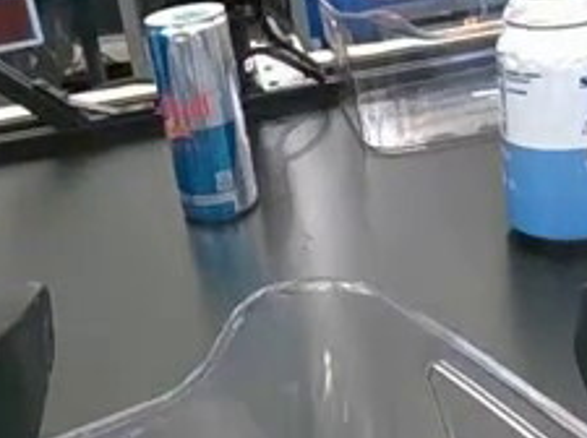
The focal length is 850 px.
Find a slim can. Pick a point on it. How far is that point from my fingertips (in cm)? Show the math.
Where the fingertips would meet: pixel (316, 310), depth ≈ 10.9 cm
Slim can: pixel (196, 71), depth ≈ 53.3 cm
Forward = object depth - fingertip depth = 53.3 - 10.9 = 42.4 cm
Right of the fingertips ≈ -3.4 cm
Down from the fingertips ≈ -7.8 cm
Distance = √(forward² + right² + down²) = √(42.4² + (-3.4)² + (-7.8)²) = 43.2 cm
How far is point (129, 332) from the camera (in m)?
0.453
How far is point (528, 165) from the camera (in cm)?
44.6
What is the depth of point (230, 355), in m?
0.419
